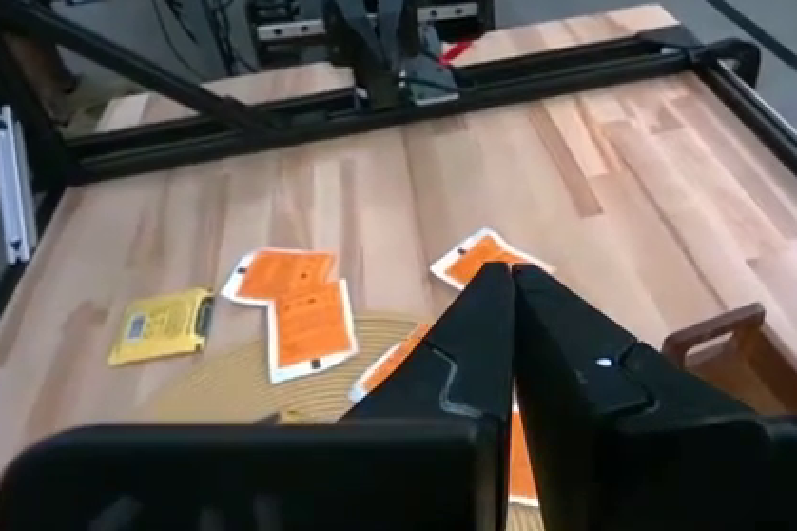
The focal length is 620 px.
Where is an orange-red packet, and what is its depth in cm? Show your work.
Position in the image: (311, 330)
Edge pixels: (270, 340), (353, 321)
Size in pixels = √((353 - 270)² + (340 - 321)²) = 85 px
True size ≈ 6.6 cm
Distance = focal length × true size / size in pixels = 620 × 6.6 / 85 = 48.1 cm
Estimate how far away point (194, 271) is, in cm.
55.2
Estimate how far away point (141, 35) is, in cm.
175.0
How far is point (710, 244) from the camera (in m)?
0.517
